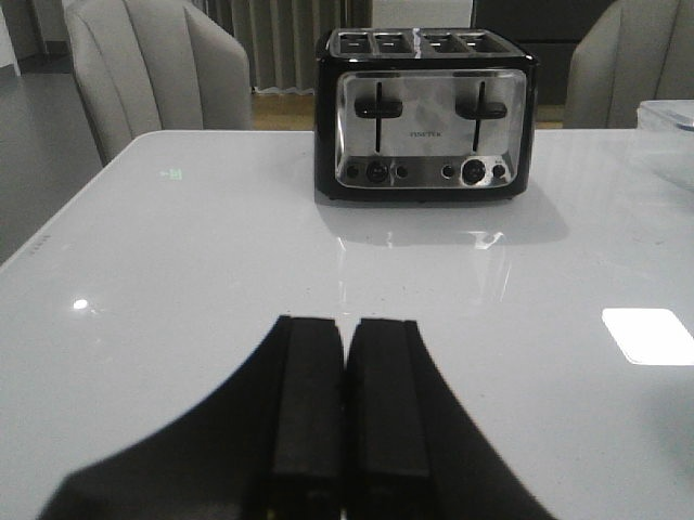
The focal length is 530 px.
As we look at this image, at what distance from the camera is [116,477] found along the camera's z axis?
0.063m

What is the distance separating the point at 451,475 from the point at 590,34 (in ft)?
5.922

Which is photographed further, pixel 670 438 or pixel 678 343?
pixel 678 343

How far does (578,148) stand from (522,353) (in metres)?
0.536

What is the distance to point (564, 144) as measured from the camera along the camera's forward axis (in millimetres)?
865

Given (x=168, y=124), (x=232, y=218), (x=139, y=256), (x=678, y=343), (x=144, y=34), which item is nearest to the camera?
(x=678, y=343)

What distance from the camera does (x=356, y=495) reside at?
0.236 ft

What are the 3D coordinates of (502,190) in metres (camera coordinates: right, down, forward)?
(0.188, -0.056, 0.648)

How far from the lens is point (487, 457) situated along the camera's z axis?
75mm

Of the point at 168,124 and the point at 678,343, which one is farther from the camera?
the point at 168,124

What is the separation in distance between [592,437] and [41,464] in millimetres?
352

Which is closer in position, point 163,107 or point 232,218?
point 232,218

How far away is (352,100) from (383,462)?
0.562 metres

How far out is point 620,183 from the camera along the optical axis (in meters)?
0.728

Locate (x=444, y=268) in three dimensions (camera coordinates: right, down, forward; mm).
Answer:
(97, 32, 535)

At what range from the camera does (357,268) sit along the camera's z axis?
21.11 inches

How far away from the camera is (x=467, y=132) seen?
2.046ft

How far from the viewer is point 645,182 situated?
732 mm

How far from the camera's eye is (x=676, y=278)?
0.520 m

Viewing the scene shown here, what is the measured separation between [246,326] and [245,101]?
1.316m

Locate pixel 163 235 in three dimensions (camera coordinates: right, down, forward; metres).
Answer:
(-0.207, 0.000, 0.599)

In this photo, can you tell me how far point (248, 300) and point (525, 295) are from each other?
255 millimetres

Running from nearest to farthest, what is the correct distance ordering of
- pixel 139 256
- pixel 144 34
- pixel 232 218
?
1. pixel 139 256
2. pixel 232 218
3. pixel 144 34
